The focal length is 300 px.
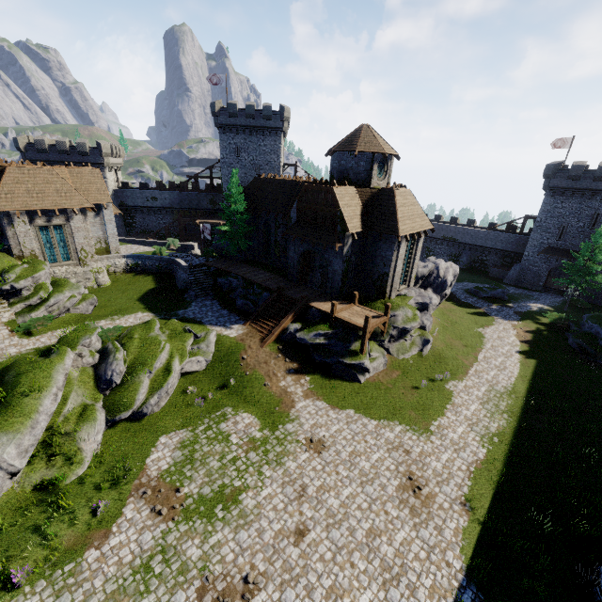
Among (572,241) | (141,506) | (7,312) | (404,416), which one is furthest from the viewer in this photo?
(572,241)

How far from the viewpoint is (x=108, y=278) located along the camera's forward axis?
31.2m

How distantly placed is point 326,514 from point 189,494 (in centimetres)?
644

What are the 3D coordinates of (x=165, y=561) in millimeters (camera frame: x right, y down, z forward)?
(-5281, 10105, 11695)

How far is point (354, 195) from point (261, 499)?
22190mm

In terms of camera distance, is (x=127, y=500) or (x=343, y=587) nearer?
(x=343, y=587)

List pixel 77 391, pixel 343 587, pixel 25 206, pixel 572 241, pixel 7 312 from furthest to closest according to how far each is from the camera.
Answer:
pixel 572 241
pixel 25 206
pixel 7 312
pixel 77 391
pixel 343 587

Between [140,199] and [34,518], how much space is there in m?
49.2

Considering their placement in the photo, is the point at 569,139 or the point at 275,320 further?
the point at 569,139

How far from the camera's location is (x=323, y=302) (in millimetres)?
25328

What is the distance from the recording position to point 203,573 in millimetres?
11414

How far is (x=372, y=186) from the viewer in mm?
26109

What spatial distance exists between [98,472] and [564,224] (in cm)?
5616

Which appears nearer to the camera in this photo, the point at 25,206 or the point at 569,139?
the point at 25,206

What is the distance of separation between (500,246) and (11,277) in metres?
61.2

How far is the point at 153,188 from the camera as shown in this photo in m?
51.3

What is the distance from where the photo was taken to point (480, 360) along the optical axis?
25.9 m

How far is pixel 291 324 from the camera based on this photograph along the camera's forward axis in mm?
23922

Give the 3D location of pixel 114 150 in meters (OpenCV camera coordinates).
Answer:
(-29.99, -24.25, 48.34)

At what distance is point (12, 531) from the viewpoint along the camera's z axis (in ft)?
38.9

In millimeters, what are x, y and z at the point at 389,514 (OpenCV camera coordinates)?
(4070, 9755, 13781)

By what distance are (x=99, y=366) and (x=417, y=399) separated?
2087cm

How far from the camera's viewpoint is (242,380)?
20969 mm
